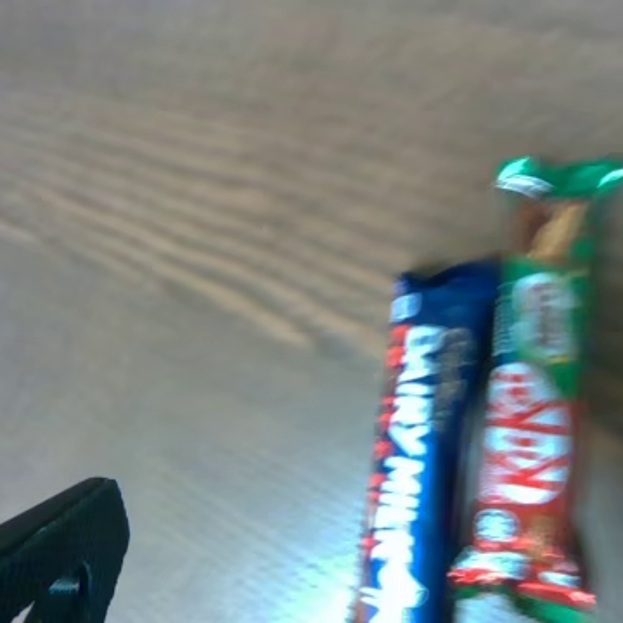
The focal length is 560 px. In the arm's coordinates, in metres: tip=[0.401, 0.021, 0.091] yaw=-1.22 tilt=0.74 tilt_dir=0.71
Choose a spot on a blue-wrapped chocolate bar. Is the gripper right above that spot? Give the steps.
Blue-wrapped chocolate bar: pixel (419, 431)
Spot straight below the gripper: (455, 481)
Error right in the picture ≈ -0.010 m
Error up in the picture ≈ 0.014 m
Picture right, in the arm's axes = (cos(yaw), sin(yaw)) = (cos(-1.22), sin(-1.22)) = (0.344, -0.939)
Picture up, in the arm's axes = (-sin(yaw), cos(yaw)) = (0.939, 0.344)
Move = error right · picture right + error up · picture up = -0.010 · (0.344, -0.939) + 0.014 · (0.939, 0.344) = (0.010, 0.014) m
Target = tip + move = (0.401, 0.021) + (0.010, 0.014) = (0.411, 0.035) m
Length of the move = √(0.010² + 0.014²) = 0.017 m
Lined up (within 0.02 m)? 0.017 < 0.02, so yes
